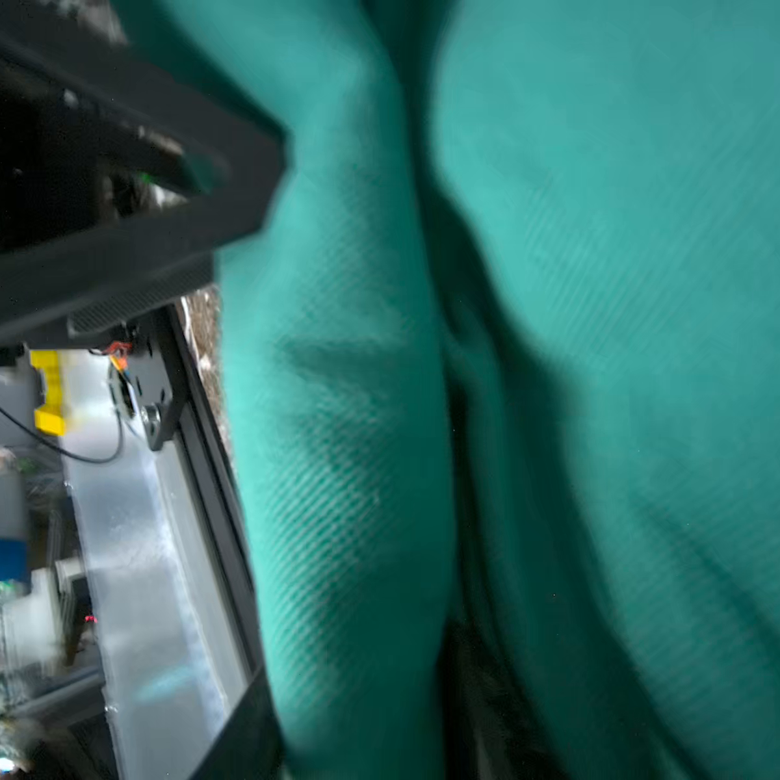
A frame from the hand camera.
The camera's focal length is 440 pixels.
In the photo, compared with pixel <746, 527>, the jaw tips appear lower.
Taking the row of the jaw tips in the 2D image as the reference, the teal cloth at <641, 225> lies above it.
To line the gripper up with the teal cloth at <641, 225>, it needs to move 3.3 centimetres right.
